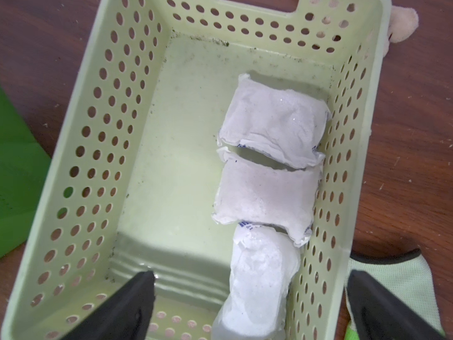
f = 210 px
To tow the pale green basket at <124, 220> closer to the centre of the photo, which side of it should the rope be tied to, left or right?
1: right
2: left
1: right
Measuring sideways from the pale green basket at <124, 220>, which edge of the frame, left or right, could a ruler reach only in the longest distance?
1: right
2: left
1: right
